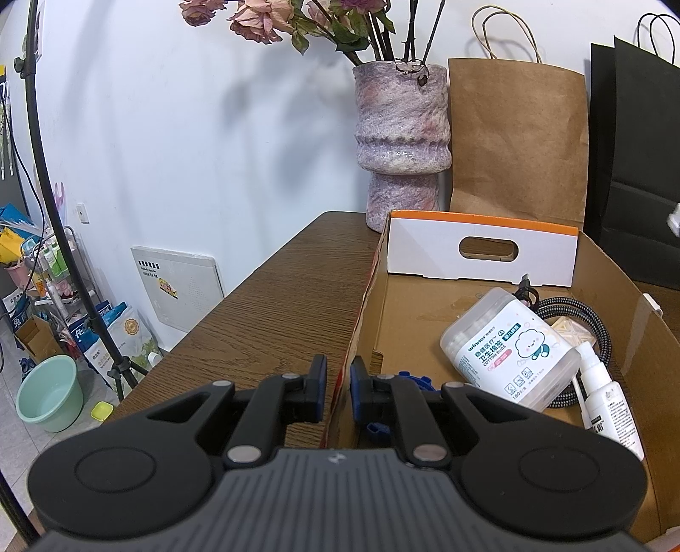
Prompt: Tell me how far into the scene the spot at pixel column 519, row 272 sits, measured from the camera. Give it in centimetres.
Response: 31.5

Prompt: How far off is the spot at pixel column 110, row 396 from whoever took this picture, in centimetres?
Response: 108.8

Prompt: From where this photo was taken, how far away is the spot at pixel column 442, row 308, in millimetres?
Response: 298

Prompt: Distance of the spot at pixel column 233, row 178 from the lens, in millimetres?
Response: 646

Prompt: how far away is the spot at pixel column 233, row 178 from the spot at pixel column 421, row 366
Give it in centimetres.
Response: 58.4

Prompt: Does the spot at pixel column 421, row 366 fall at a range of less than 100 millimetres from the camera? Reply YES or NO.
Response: NO

